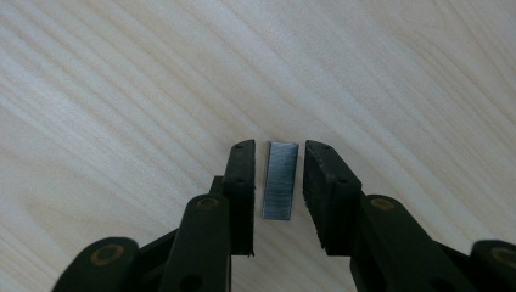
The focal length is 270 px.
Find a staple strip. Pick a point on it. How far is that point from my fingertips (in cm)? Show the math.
Where the fingertips would meet: at (278, 161), depth ≈ 11.2 cm
Staple strip: at (280, 180), depth ≈ 9.8 cm
Ahead = object depth - fingertip depth = 9.8 - 11.2 = -1.4 cm
Right of the fingertips ≈ 0.0 cm
Down from the fingertips ≈ 0.6 cm
Total distance = √(ahead² + right² + down²) = √((-1.4)² + 0.0² + 0.6²) = 1.5 cm
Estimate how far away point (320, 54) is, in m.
0.12
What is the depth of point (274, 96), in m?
0.12
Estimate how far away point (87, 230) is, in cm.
12.4
